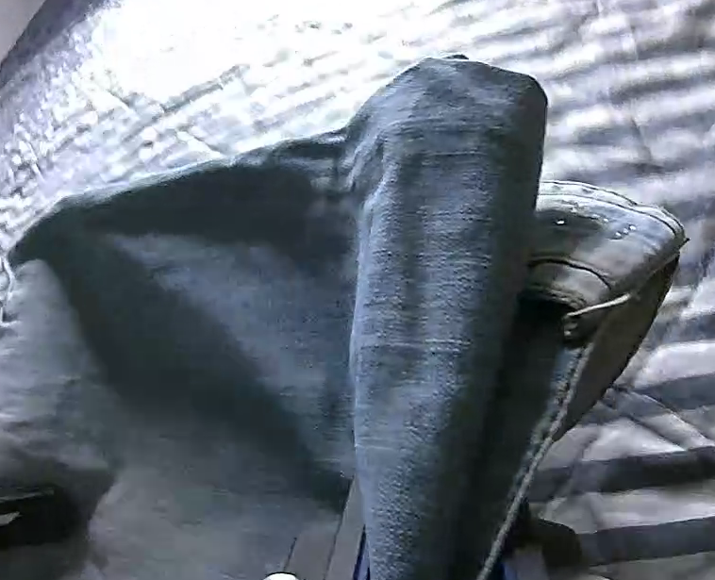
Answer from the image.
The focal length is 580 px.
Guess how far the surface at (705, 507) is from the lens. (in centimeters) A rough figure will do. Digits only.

14

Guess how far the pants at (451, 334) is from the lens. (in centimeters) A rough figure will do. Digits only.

9

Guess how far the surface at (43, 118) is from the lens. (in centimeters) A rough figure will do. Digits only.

62

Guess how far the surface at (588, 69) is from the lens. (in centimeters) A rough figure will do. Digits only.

23

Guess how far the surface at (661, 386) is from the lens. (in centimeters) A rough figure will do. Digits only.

16

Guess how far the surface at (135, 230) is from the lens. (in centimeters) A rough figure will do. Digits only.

17

